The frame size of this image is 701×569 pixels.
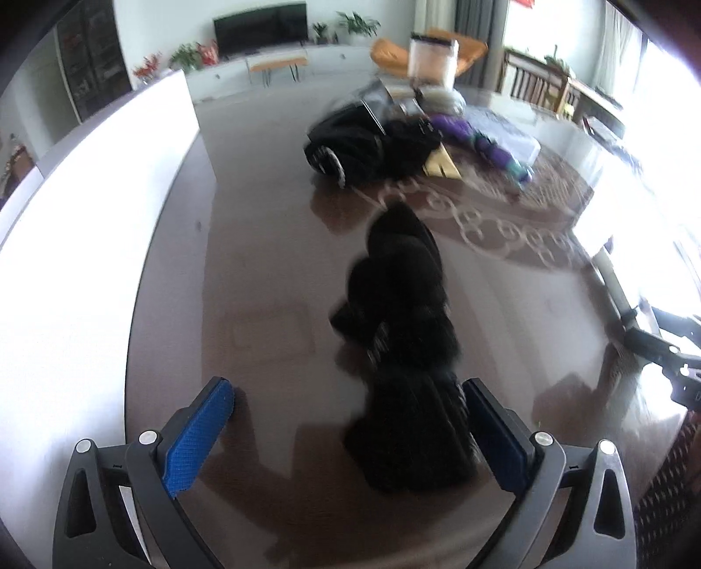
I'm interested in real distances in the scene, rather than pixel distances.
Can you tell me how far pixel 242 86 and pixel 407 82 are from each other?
2385 mm

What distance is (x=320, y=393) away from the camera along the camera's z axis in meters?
0.12

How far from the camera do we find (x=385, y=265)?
107mm

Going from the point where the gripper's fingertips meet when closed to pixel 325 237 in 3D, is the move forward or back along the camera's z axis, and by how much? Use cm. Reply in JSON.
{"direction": "forward", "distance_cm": 3.6}

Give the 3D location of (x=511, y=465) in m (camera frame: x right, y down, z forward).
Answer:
(0.053, 0.051, 0.061)

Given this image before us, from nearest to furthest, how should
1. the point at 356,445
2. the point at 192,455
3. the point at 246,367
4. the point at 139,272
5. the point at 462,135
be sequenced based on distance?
the point at 192,455 < the point at 356,445 < the point at 246,367 < the point at 139,272 < the point at 462,135

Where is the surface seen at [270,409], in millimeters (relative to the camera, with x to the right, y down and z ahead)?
(-34, 50, 115)

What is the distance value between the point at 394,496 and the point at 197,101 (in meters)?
3.01

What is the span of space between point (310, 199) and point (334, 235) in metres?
0.04

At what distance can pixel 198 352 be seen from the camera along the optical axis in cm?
12.9

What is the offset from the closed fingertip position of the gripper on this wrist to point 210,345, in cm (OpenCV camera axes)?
(-7.2, -1.2, 0.1)

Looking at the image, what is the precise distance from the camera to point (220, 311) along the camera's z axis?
14.2cm

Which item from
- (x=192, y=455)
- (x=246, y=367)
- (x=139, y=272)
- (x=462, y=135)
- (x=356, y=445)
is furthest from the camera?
(x=462, y=135)

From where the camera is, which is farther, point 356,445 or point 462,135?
point 462,135

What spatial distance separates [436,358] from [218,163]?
0.857 feet

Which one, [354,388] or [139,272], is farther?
[139,272]

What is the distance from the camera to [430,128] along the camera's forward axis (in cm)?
19.0

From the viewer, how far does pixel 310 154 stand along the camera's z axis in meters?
0.18

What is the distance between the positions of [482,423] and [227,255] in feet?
0.55

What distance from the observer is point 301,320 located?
0.14m

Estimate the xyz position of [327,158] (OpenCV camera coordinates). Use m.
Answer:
(-0.012, -0.101, 0.171)

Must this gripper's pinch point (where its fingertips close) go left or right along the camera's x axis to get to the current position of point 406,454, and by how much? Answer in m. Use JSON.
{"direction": "right", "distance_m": 0.022}

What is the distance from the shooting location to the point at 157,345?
0.13 m

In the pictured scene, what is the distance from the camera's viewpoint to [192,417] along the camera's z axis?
77mm

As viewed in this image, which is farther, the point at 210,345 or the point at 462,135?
the point at 462,135

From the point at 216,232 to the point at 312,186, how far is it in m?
0.08

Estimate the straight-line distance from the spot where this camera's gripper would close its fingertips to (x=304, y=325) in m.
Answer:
0.03
